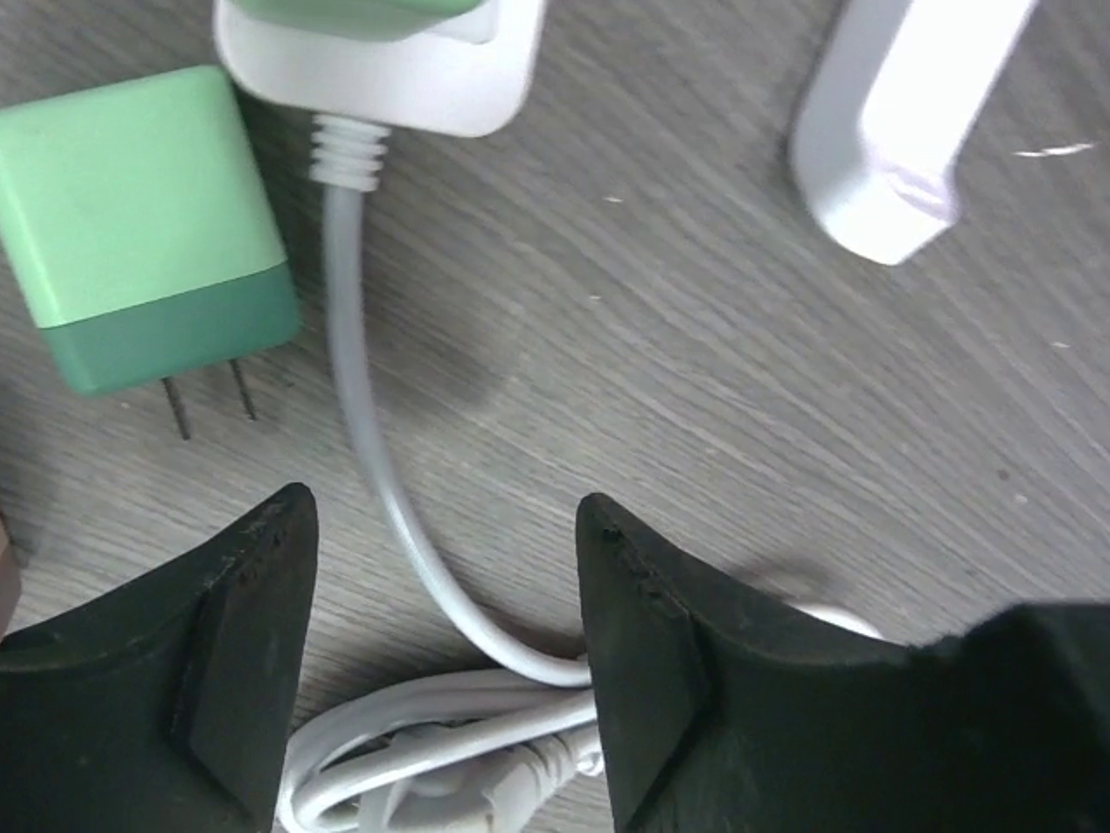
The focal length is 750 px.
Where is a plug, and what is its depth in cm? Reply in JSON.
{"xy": [111, 165], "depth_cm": 11.2}
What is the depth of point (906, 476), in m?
0.23
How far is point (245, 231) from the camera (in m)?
0.12
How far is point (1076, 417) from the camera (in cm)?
23.8
